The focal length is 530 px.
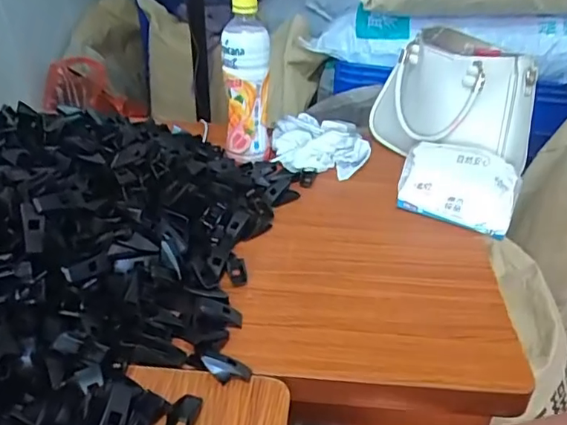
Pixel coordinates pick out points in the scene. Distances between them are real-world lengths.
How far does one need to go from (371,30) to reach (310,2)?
0.73 metres

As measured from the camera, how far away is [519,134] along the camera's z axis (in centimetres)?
65.0

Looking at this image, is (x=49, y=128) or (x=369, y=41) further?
(x=369, y=41)

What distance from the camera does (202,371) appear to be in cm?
42.4

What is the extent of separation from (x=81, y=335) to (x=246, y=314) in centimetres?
14.1

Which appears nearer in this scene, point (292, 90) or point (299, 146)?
point (299, 146)

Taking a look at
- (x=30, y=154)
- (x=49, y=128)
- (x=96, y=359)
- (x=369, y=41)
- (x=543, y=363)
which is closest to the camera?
(x=96, y=359)

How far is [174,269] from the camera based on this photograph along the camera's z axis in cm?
49.8

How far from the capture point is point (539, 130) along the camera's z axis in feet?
3.40

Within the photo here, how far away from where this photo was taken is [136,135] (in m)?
0.62

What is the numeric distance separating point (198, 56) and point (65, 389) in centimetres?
103.4

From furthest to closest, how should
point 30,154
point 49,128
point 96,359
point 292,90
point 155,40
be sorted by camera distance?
point 155,40
point 292,90
point 49,128
point 30,154
point 96,359

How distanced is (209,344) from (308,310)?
0.334 ft

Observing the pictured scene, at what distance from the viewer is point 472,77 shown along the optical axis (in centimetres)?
62.9

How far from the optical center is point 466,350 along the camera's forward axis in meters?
0.45

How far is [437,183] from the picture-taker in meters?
0.62

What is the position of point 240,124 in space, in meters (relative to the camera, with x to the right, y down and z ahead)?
(-0.056, -0.116, 0.701)

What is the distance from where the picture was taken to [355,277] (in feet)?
1.75

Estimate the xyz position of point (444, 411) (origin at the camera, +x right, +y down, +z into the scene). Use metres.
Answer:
(0.135, 0.166, 0.432)

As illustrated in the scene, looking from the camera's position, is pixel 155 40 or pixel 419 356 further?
pixel 155 40

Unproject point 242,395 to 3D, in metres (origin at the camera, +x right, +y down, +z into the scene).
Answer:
(-0.031, 0.142, 0.409)

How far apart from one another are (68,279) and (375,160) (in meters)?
0.44

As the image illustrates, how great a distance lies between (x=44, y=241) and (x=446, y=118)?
1.613 ft
